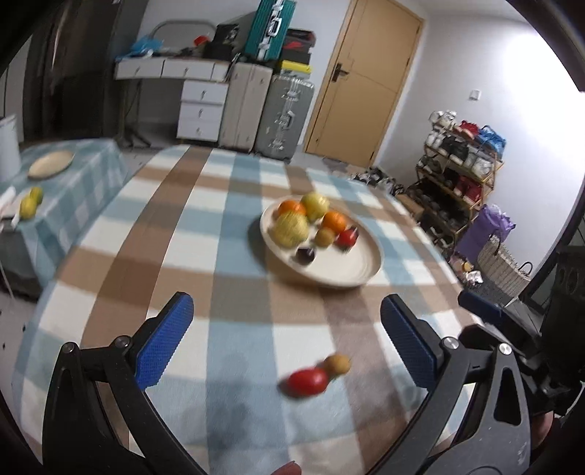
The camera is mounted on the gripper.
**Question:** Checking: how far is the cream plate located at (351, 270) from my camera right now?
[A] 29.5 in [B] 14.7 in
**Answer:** [B] 14.7 in

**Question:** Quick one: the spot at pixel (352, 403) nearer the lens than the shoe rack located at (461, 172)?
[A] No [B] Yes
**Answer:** [B] Yes

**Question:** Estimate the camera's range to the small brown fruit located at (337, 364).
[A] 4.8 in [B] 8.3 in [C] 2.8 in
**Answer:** [B] 8.3 in

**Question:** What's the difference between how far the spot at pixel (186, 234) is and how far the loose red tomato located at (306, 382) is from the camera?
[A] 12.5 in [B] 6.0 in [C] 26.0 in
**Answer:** [B] 6.0 in

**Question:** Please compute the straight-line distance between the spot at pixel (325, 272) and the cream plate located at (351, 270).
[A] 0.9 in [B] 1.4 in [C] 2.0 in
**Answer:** [C] 2.0 in

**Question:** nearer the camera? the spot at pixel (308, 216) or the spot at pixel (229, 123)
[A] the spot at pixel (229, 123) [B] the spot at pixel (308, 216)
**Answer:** [B] the spot at pixel (308, 216)

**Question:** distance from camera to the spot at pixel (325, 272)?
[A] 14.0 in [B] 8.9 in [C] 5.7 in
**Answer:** [A] 14.0 in

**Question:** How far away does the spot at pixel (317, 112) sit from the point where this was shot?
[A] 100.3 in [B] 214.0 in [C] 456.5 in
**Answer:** [A] 100.3 in

